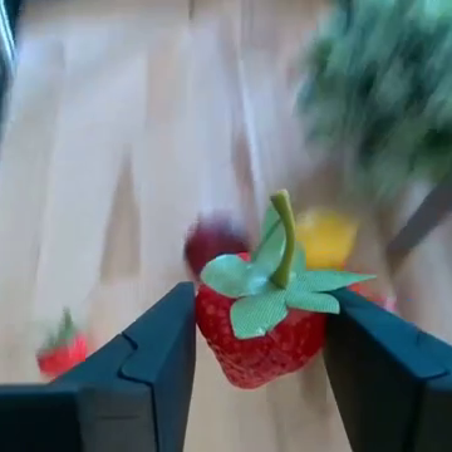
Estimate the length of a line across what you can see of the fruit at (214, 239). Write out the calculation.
Actual size: about 4.2 cm
Endpoints: (185, 256), (239, 225)
Apparent size = sqrt((239 - 185)^2 + (256 - 225)^2) = 62 px
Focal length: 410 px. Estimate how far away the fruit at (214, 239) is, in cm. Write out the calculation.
Distance from the camera = focal length * actual size / apparent size = 410 * 4.2 / 62 = 27.8 cm
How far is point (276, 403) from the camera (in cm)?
25.8
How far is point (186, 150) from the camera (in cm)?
34.6
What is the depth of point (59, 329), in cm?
28.6
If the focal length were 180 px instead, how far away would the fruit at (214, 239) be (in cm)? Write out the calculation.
Distance from the camera = focal length * actual size / apparent size = 180 * 4.2 / 62 = 12.2 cm
